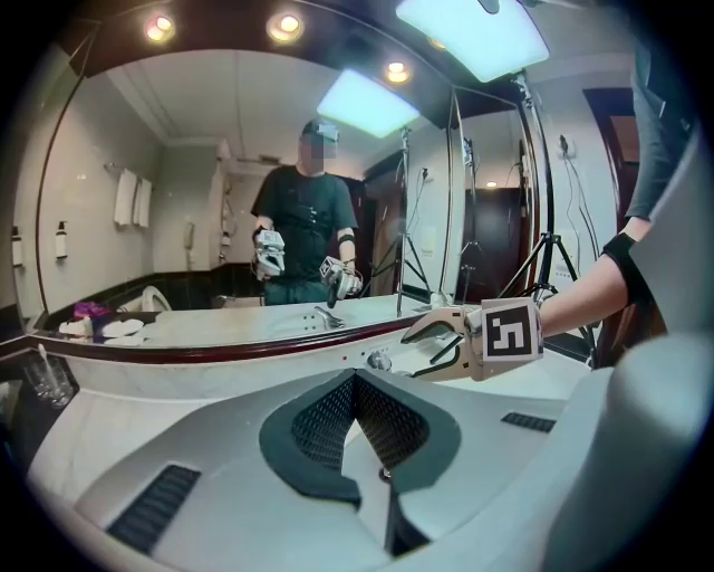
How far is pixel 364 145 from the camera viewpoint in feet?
4.908

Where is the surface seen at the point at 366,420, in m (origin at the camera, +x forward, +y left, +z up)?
(0.089, -0.008, -0.086)

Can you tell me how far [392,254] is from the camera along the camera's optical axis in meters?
0.883

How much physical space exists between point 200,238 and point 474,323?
74.08 inches

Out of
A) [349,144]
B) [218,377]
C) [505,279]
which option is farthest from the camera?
[349,144]

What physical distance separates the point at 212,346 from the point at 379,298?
3.248 feet

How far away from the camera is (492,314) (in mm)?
161

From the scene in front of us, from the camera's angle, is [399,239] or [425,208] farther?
[425,208]

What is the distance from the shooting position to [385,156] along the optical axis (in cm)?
163.9

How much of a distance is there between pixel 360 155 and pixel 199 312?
204.8 cm

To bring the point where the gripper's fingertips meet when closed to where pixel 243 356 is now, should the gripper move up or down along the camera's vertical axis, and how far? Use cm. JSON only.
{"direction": "down", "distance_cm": 8.7}

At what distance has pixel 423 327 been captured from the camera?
0.259m

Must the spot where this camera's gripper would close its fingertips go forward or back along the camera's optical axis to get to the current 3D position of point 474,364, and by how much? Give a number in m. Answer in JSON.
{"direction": "forward", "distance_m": 0.068}

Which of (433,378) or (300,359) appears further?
(300,359)

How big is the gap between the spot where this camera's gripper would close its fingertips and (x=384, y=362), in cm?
22.8

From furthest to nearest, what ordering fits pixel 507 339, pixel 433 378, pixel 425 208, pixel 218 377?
pixel 425 208
pixel 218 377
pixel 433 378
pixel 507 339

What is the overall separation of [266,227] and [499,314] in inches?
35.10

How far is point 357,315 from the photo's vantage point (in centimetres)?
82.8

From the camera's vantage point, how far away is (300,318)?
74.6 centimetres

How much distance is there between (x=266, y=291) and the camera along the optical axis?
2.842 feet

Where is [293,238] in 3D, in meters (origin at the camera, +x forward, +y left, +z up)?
(0.834, 0.314, 0.236)

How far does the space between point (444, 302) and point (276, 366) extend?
70.9cm

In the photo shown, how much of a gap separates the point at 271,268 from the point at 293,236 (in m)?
0.342

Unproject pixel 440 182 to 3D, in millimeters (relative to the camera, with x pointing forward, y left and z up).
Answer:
(892, -537, 633)

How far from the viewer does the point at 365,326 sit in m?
0.411

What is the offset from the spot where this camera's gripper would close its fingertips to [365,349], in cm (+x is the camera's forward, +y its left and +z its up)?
(31.0, -2.1, -11.7)

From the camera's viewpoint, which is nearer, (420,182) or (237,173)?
(420,182)
